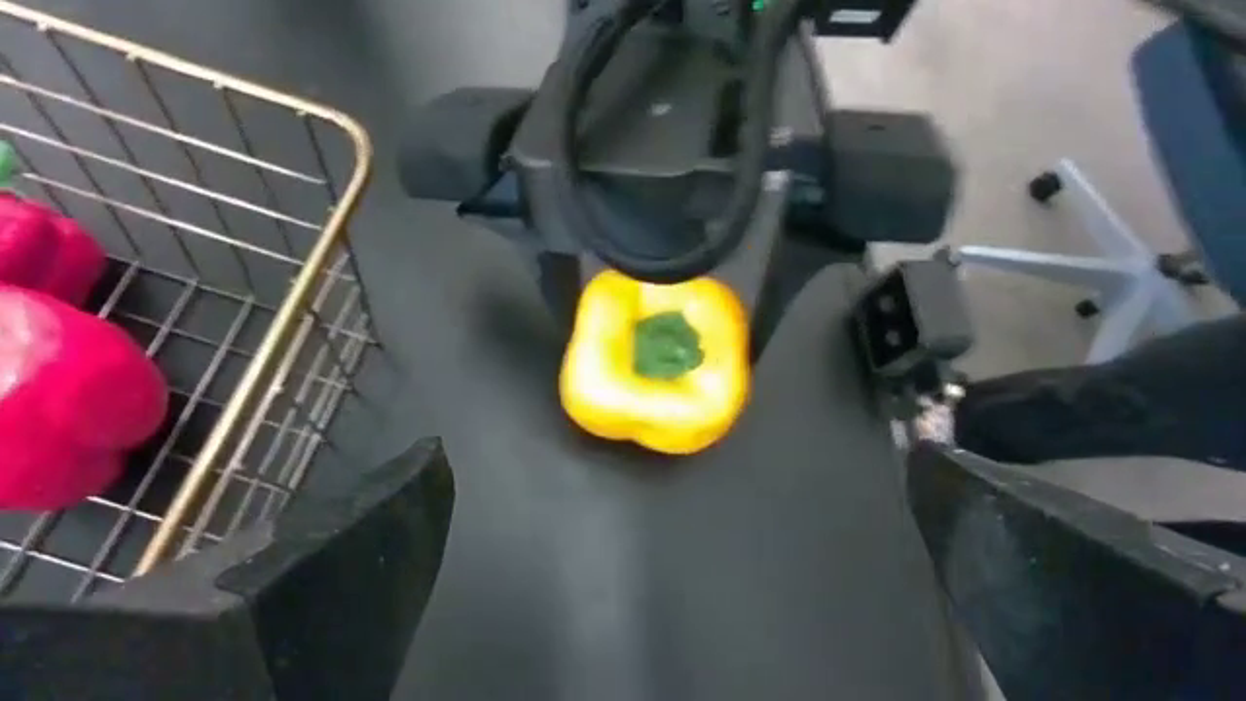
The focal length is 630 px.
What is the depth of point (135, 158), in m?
0.316
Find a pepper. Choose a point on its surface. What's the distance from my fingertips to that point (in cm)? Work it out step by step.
Where the fingertips would meet: at (687, 467), depth ≈ 11.0 cm
Pepper: at (657, 361), depth ≈ 24.1 cm
Forward = object depth - fingertip depth = 24.1 - 11.0 = 13.1 cm
Right of the fingertips ≈ 0.1 cm
Down from the fingertips ≈ -1.7 cm
Total distance = √(forward² + right² + down²) = √(13.1² + 0.1² + (-1.7)²) = 13.2 cm
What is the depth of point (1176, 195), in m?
0.905
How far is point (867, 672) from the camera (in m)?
0.281
